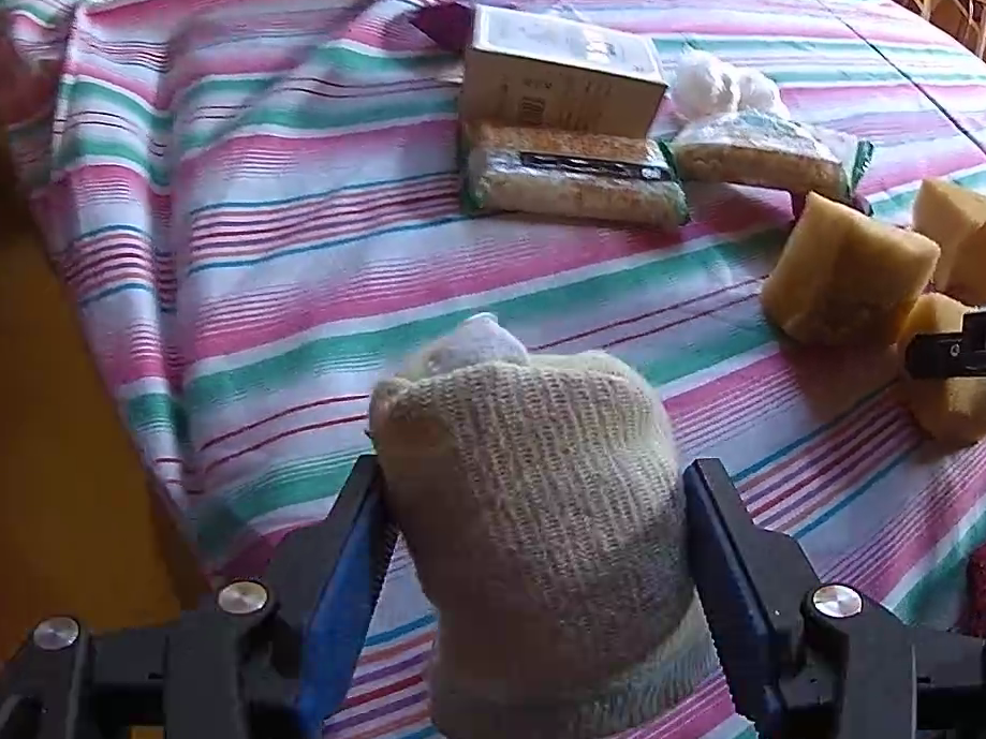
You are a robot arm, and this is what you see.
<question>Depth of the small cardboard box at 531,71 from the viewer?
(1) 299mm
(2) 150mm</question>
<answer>1</answer>
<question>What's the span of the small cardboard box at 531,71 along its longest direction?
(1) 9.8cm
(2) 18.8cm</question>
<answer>1</answer>
